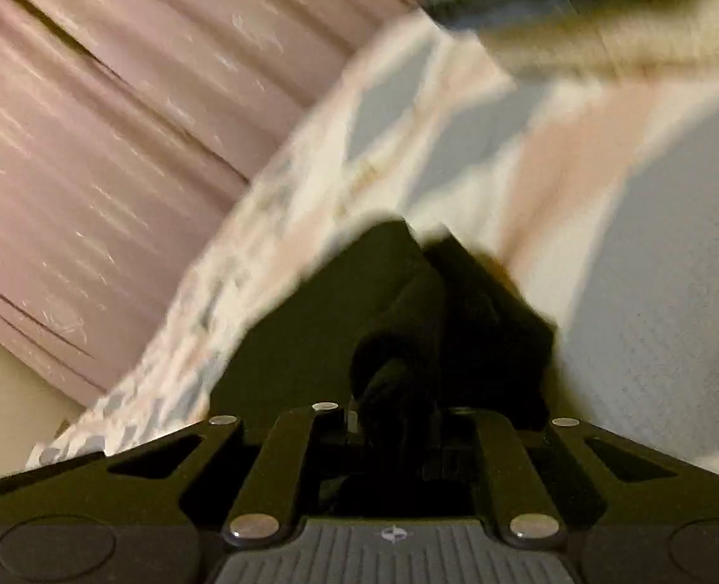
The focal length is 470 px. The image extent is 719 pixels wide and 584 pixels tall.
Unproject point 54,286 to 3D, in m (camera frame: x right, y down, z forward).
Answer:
(-1.446, -0.019, 1.900)

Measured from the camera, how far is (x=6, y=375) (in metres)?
1.831

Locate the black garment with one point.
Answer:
(413,321)

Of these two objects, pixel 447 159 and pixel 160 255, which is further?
pixel 160 255

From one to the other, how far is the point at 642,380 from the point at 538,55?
0.265 m

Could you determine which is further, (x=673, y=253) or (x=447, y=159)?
(x=447, y=159)

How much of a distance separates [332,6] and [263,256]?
1.479m

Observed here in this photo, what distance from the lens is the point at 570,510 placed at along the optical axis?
0.224ft

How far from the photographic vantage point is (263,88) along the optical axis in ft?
5.769

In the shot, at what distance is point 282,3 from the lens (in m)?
1.639

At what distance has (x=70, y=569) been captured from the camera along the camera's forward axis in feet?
0.145

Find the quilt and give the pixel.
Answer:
[716,245]

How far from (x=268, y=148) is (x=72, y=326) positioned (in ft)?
4.160

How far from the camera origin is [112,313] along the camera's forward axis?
6.581 feet

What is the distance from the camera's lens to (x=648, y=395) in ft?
0.370

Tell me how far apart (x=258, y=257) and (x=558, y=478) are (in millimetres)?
697

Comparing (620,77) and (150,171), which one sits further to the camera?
(150,171)

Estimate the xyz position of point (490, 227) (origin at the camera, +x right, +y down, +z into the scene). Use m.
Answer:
(0.075, -0.037, 0.264)

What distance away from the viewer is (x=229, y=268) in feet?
2.930
